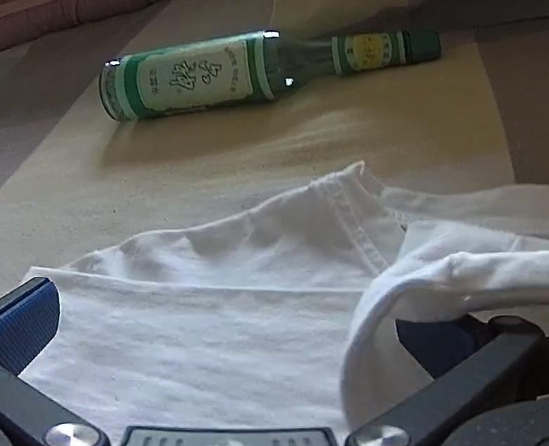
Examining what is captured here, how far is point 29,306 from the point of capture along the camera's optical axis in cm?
10.9

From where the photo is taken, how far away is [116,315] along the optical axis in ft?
0.769

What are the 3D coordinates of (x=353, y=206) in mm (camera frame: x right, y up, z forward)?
(36, 7, 237)

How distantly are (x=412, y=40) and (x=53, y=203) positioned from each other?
0.261 metres

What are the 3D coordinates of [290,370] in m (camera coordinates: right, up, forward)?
(0.006, -0.054, 0.189)

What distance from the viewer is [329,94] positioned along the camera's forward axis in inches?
13.11

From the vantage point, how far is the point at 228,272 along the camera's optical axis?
239 mm

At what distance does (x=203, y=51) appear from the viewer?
0.345 m

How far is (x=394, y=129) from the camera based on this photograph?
0.923ft

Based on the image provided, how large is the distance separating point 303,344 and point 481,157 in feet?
0.413

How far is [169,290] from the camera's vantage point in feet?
0.784

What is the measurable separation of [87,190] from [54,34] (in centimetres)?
50.0

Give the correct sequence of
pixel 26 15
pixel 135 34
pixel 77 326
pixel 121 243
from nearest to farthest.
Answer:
pixel 77 326
pixel 121 243
pixel 135 34
pixel 26 15

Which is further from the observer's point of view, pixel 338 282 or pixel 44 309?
pixel 338 282

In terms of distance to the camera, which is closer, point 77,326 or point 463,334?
point 463,334

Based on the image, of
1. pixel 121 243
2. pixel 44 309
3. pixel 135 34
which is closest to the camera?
pixel 44 309

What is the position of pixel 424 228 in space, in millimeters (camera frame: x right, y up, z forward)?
(64, -3, 218)

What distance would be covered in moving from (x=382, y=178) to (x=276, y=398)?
122 mm

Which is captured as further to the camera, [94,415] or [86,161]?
[86,161]

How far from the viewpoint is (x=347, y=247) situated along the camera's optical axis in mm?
225

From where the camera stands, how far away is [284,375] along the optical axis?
0.189 m

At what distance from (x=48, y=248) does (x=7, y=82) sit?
40.5cm

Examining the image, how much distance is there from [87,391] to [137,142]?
7.94 inches
